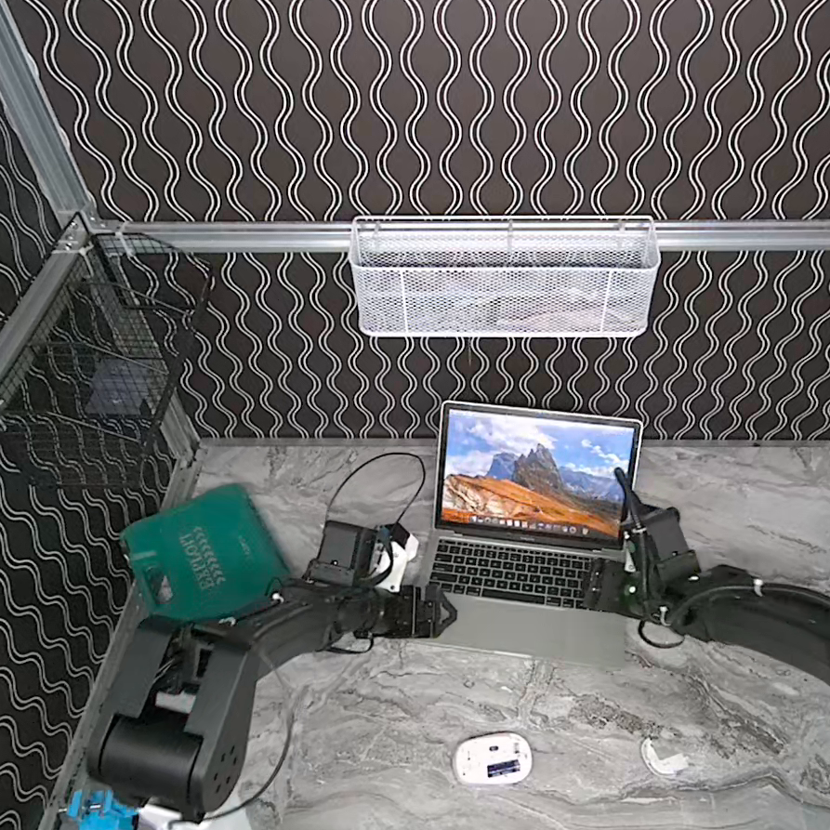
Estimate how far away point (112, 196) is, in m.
0.928
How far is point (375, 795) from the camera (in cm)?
85.5
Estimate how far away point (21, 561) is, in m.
0.829
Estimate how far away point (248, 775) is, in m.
0.869
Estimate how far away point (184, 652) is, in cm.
53.6
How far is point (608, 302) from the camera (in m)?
0.898
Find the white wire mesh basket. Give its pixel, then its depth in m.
(411, 278), 1.048 m
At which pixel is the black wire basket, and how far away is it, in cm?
(96, 363), 99.8 cm
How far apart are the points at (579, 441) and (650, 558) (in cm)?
31.1
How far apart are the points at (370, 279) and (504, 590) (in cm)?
46.9
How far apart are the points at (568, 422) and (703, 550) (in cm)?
29.7
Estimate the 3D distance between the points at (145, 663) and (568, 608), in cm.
62.8
